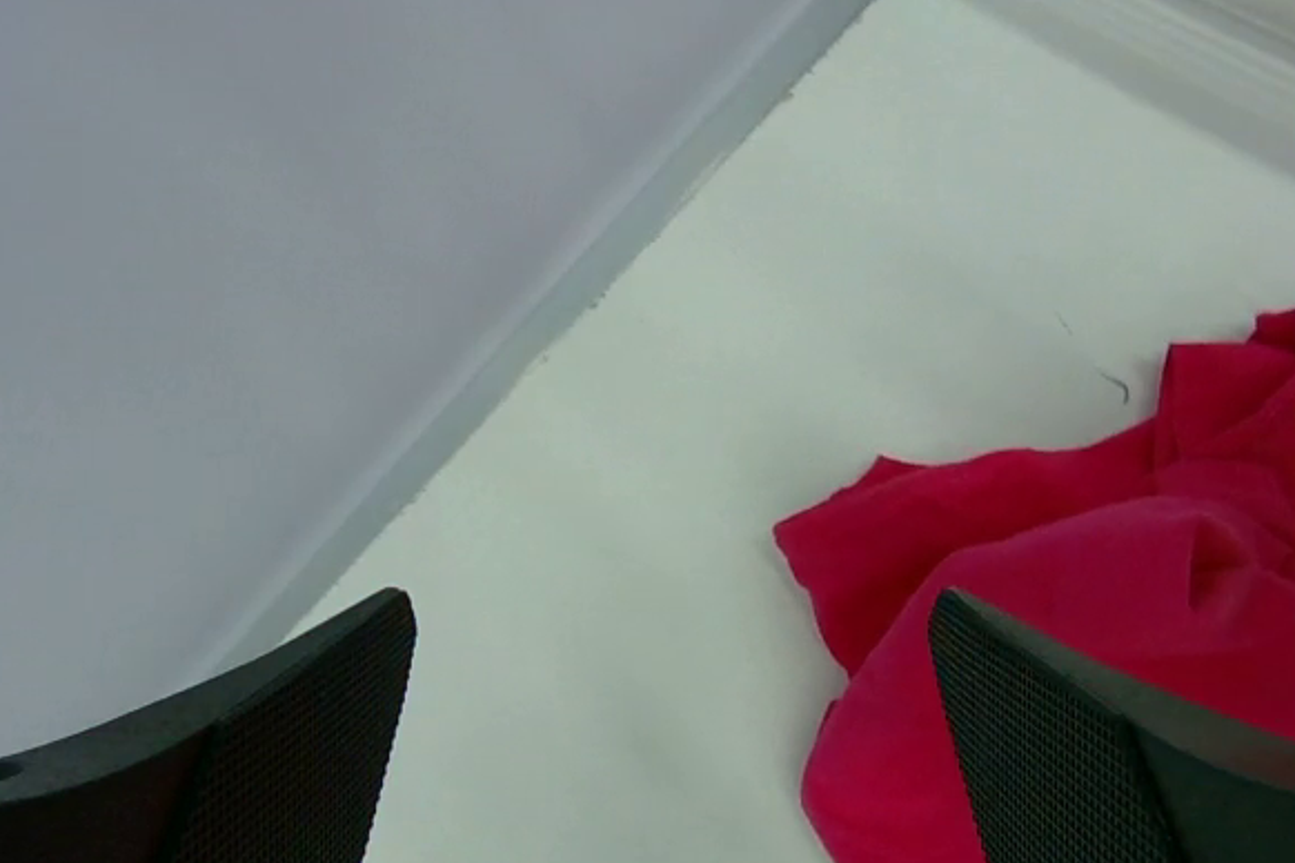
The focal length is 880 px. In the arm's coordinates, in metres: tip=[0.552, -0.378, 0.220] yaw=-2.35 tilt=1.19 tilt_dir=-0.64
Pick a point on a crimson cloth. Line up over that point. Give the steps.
Crimson cloth: pixel (1209, 550)
Going straight down, the gripper lands at: (839, 697)
Gap right in the picture ≈ 0.106 m
Gap up in the picture ≈ 0.024 m
Picture right, in the arm's axes = (cos(yaw), sin(yaw)) = (cos(-2.35), sin(-2.35)) = (-0.703, -0.711)
Picture up, in the arm's axes = (-sin(yaw), cos(yaw)) = (0.711, -0.703)
Move = gap right × picture right + gap up × picture up = 0.106 × (-0.703, -0.711) + 0.024 × (0.711, -0.703) = (-0.057, -0.092) m
Target = tip + move = (0.552, -0.378) + (-0.057, -0.092) = (0.495, -0.470) m
Distance to move = √((-0.057)² + (-0.092)²) = 0.108 m
Lined up before moving (within 0.02 m)? 0.108 ≥ 0.02, so no
